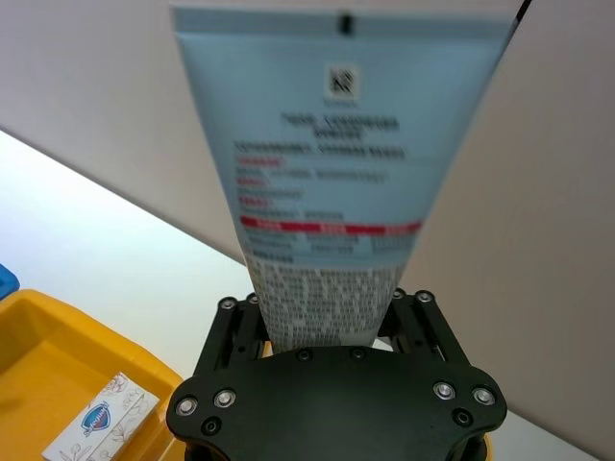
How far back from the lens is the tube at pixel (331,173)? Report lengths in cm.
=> 8.3 cm
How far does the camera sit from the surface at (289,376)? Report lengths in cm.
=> 11.4 cm
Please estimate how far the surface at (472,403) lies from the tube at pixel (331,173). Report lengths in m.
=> 0.074 m
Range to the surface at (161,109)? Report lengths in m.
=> 0.411 m
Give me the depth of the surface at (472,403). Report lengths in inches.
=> 4.0 in
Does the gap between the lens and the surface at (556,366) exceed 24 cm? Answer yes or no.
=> Yes
